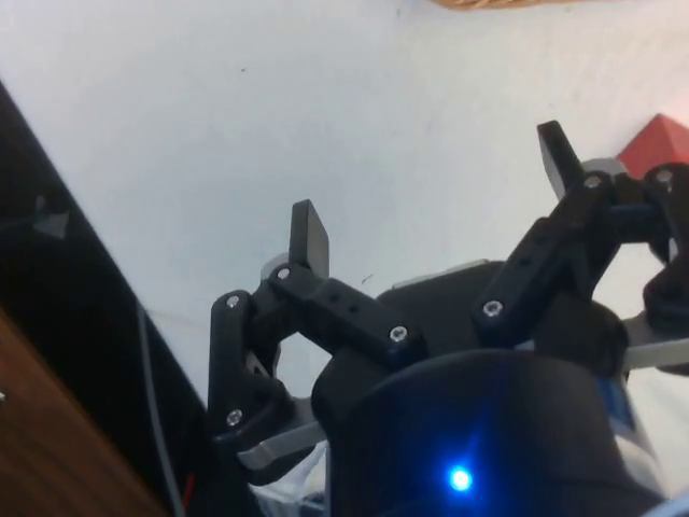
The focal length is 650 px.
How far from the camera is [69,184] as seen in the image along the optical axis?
1.809 ft

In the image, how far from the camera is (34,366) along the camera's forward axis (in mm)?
817

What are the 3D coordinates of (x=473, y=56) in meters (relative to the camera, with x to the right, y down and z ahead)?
(0.083, -0.141, 0.435)

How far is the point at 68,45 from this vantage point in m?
0.459

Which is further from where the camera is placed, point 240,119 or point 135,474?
point 135,474

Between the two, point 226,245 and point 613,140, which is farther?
point 226,245

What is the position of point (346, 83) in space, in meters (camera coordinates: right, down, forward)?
(0.000, -0.130, 0.458)

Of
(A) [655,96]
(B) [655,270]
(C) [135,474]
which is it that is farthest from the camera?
(C) [135,474]

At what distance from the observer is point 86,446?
939mm

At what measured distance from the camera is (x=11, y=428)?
922 mm

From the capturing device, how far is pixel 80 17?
1.453 ft

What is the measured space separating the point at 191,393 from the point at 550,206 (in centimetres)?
47.7

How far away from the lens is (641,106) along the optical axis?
0.449m

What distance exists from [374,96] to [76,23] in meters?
0.207

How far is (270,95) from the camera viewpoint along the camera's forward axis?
47.1cm

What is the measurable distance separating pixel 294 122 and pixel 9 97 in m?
0.222

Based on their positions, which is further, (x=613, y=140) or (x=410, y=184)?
(x=410, y=184)

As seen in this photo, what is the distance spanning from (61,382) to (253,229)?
44.3 centimetres

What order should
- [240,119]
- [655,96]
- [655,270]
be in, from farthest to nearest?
[655,270], [240,119], [655,96]

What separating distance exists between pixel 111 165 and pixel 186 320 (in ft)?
0.639

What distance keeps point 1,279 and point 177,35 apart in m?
0.681

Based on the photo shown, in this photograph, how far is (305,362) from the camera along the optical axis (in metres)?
0.702

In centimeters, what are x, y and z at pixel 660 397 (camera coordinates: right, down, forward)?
(32.2, 13.1, 67.9)
